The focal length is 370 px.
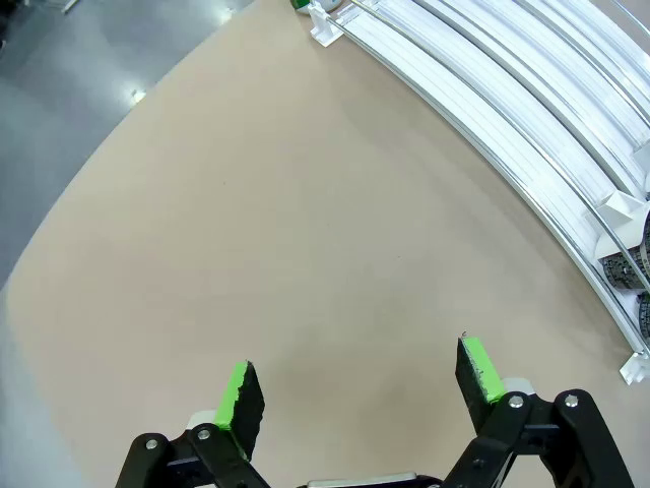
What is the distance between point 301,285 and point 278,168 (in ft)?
0.290

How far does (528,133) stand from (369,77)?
0.128 m

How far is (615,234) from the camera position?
0.612ft

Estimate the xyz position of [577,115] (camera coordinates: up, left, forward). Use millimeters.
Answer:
(102, -194, 221)

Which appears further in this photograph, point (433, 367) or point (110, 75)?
point (110, 75)

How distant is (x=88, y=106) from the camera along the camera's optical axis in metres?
1.502

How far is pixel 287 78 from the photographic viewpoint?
27.7cm

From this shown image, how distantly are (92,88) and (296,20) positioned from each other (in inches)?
71.32

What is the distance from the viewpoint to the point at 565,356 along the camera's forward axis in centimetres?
21.3

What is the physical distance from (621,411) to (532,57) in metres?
0.288

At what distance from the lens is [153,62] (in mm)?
1439

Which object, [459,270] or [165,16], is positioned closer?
[459,270]

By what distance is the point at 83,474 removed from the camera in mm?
286

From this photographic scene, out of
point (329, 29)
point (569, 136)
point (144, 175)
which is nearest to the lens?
point (569, 136)

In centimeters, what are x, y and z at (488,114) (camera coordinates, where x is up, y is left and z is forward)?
(9.7, -11.9, 23.7)

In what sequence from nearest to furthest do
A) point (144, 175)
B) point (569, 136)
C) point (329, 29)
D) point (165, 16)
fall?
point (569, 136), point (329, 29), point (144, 175), point (165, 16)

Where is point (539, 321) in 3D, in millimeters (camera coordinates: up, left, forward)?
(-50, -149, 221)

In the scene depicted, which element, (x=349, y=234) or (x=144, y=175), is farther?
(x=144, y=175)

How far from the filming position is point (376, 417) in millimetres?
237

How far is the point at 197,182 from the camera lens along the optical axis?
0.932 feet

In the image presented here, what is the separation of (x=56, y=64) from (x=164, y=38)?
3.072ft

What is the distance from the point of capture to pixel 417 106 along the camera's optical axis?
0.253 meters

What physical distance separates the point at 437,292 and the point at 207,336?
0.172 metres
